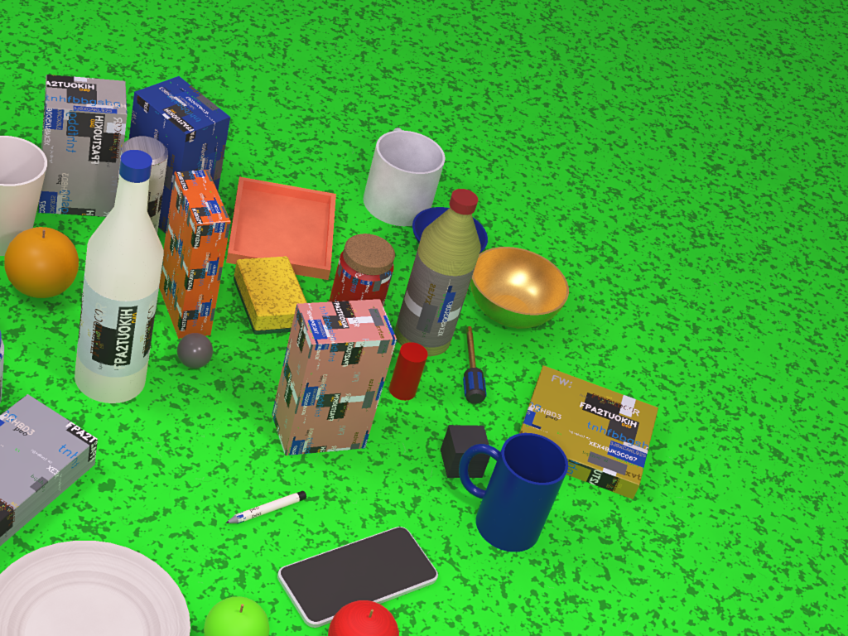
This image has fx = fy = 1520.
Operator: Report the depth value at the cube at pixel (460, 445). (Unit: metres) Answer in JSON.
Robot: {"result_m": 1.64}
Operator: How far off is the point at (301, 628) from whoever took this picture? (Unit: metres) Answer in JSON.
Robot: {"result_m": 1.47}
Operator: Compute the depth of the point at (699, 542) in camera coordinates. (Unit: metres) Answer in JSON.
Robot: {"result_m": 1.67}
